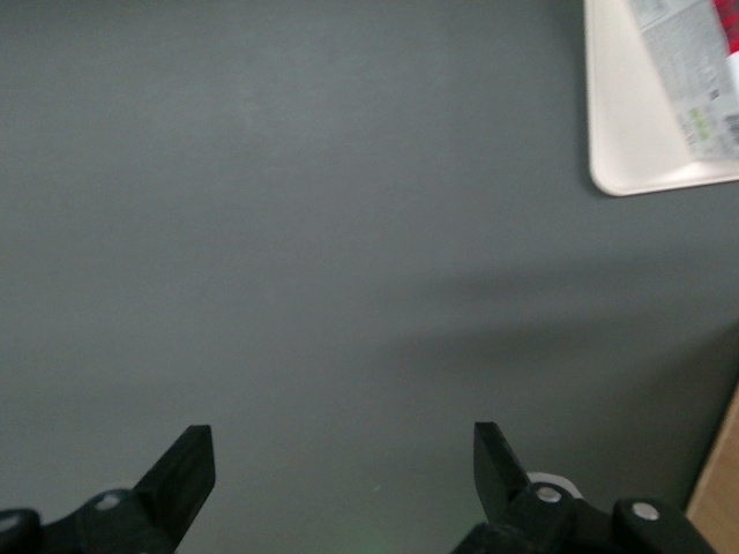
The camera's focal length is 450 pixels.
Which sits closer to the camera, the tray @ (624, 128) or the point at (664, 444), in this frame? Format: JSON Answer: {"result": "tray @ (624, 128)"}
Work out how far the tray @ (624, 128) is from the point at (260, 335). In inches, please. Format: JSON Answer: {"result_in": 18.1}
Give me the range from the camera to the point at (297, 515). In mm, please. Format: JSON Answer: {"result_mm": 605}
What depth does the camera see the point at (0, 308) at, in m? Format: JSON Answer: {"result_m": 0.546}
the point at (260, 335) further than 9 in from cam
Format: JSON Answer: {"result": true}
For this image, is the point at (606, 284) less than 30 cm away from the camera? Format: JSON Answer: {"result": false}
